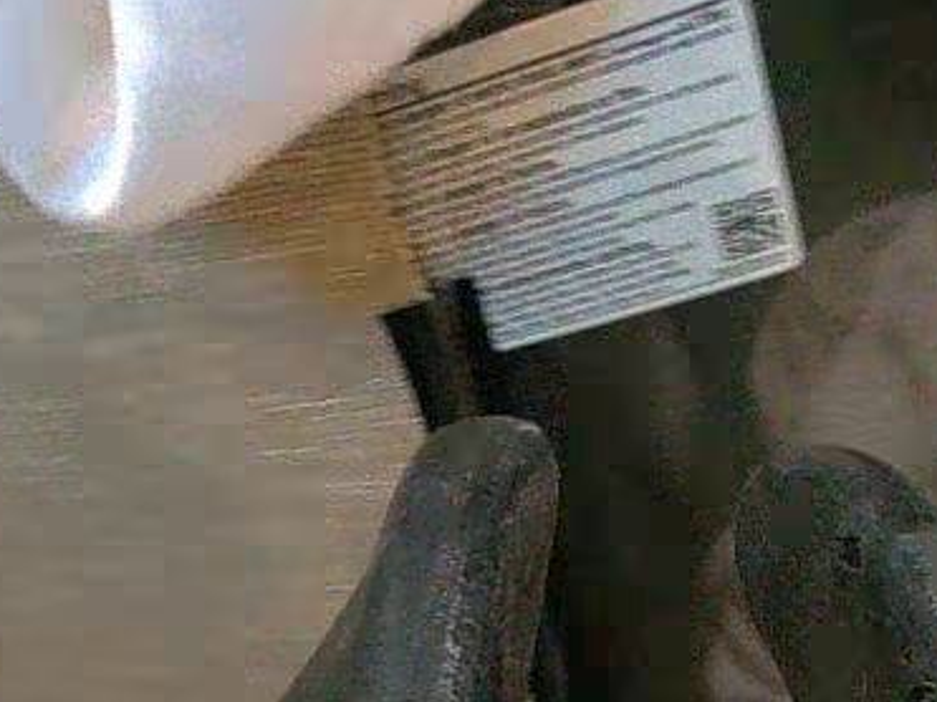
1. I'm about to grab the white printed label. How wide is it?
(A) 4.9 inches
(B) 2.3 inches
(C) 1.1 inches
B
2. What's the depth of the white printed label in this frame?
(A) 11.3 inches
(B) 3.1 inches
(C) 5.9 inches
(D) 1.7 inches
C
